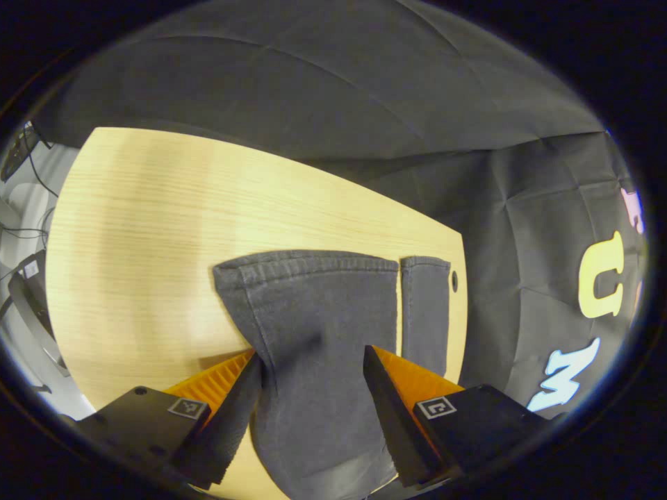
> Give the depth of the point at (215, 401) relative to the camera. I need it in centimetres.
7.1
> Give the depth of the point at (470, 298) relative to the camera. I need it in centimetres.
78.3
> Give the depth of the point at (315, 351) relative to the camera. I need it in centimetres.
19.2
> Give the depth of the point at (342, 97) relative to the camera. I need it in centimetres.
56.3
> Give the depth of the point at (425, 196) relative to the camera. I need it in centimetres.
107.6
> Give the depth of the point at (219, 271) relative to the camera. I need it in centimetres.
15.6
